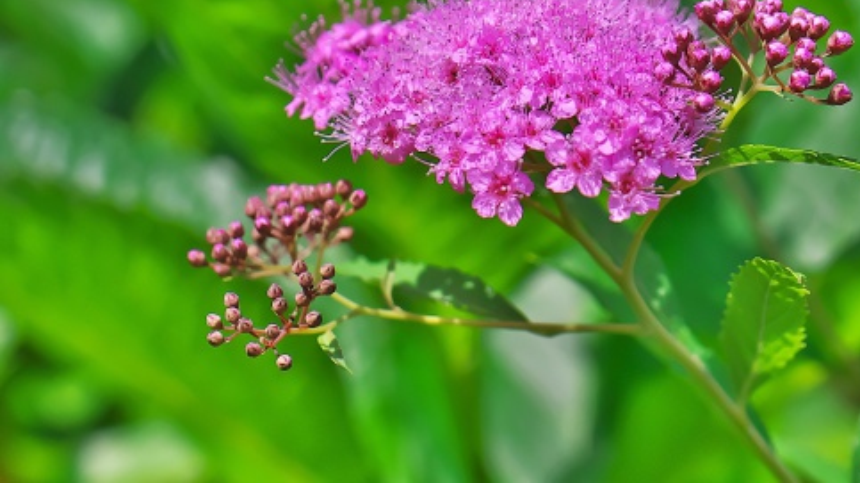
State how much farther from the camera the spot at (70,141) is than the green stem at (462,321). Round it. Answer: approx. 13 cm
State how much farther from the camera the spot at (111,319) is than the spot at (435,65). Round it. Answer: approx. 13 cm
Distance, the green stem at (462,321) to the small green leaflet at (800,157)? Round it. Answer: approx. 5 cm
